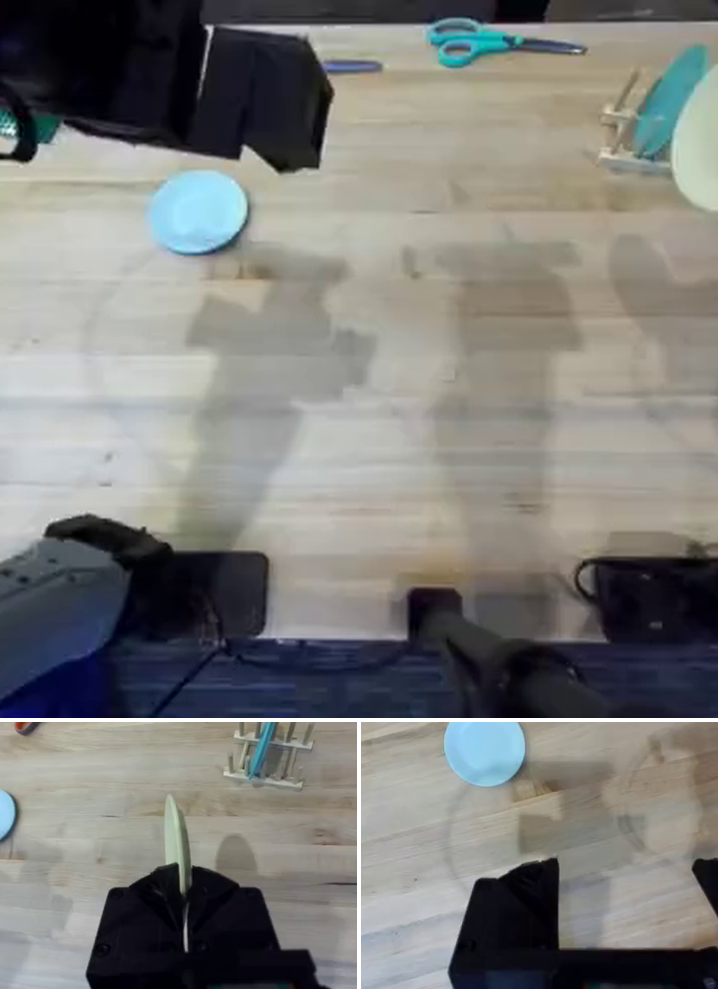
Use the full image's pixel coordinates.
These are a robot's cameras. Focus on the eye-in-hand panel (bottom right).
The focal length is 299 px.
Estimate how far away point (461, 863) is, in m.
0.461
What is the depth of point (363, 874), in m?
0.453
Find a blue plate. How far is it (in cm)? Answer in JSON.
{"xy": [484, 744], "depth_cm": 43.2}
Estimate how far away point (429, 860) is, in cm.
45.7
